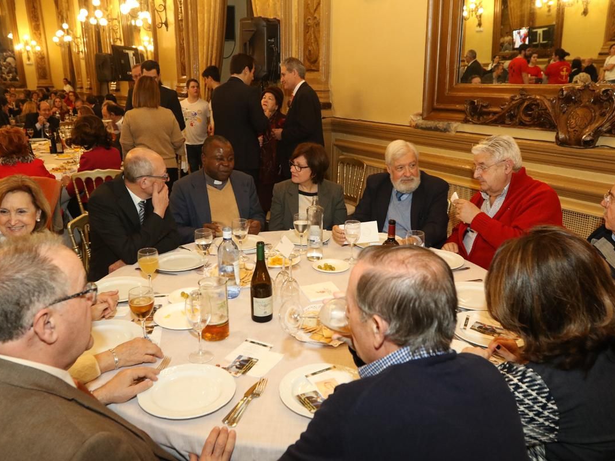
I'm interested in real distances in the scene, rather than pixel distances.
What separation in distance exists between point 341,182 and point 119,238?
3312 millimetres

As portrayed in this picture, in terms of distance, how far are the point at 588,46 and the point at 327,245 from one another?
7.75 feet

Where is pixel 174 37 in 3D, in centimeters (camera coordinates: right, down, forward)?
(-238, -347, 870)

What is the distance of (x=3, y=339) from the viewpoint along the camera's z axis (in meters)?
1.07

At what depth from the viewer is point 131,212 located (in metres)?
2.80

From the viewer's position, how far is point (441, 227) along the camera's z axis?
325cm

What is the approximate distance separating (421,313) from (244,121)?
14.4ft

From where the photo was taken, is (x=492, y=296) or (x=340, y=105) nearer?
(x=492, y=296)

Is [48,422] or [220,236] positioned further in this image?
[220,236]

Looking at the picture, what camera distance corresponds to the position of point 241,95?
5088mm

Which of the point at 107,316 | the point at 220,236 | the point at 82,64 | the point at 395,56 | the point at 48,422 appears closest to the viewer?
the point at 48,422

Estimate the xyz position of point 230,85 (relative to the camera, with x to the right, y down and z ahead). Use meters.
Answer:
(-0.81, -1.53, 5.12)

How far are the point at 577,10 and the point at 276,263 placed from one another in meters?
2.86

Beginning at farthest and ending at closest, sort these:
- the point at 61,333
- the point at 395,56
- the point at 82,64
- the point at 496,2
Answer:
1. the point at 82,64
2. the point at 395,56
3. the point at 496,2
4. the point at 61,333

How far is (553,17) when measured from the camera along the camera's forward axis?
142 inches

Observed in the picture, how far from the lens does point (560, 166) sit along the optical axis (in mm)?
3697

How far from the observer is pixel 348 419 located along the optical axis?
0.98m

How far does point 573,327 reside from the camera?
1.28m

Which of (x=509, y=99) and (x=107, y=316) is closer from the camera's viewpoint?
(x=107, y=316)

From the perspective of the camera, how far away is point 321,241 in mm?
2564

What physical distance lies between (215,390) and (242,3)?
8.65 metres

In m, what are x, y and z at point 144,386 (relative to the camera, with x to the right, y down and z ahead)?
(-0.48, 0.46, 1.44)

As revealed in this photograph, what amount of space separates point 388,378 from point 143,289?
3.46 ft
